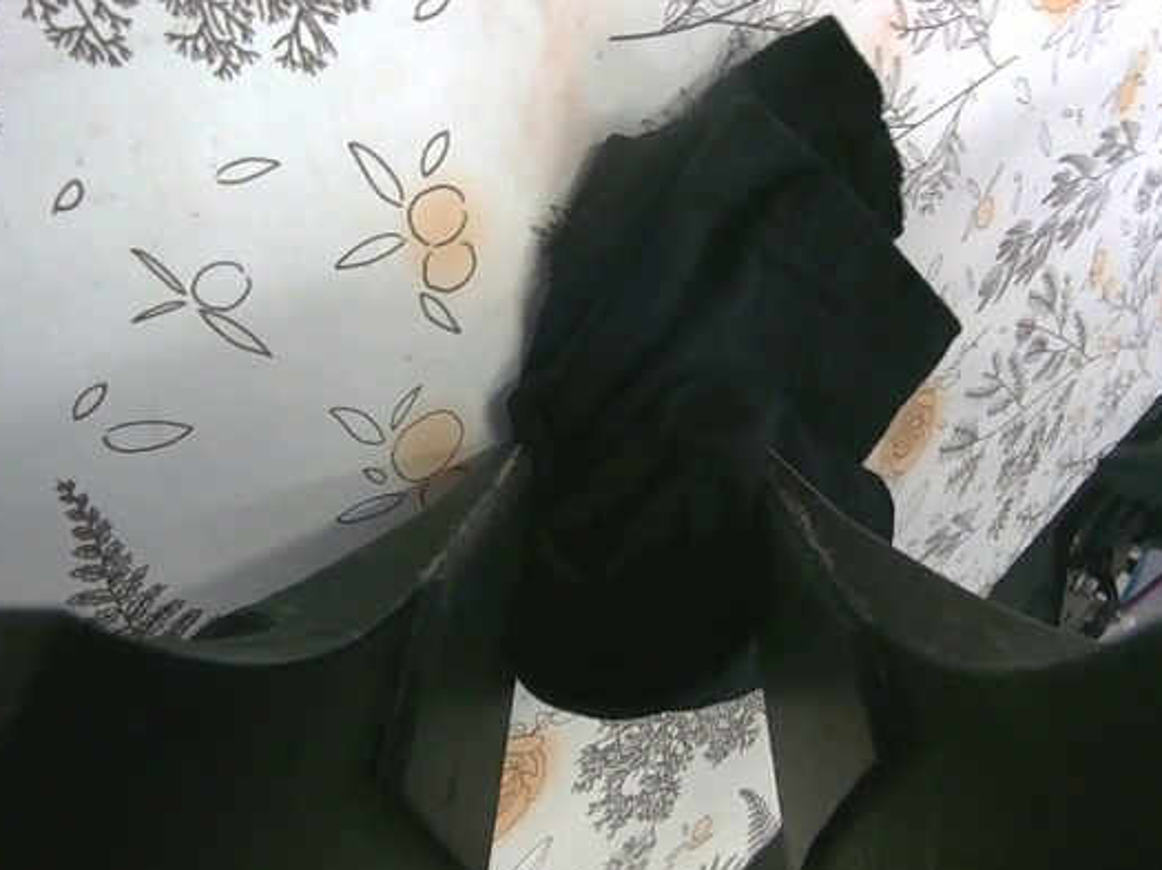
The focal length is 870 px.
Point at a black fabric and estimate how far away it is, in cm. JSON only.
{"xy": [735, 313], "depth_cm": 14.7}
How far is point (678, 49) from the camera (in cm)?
14.8
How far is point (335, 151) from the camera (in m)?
0.114
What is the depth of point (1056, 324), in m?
0.300
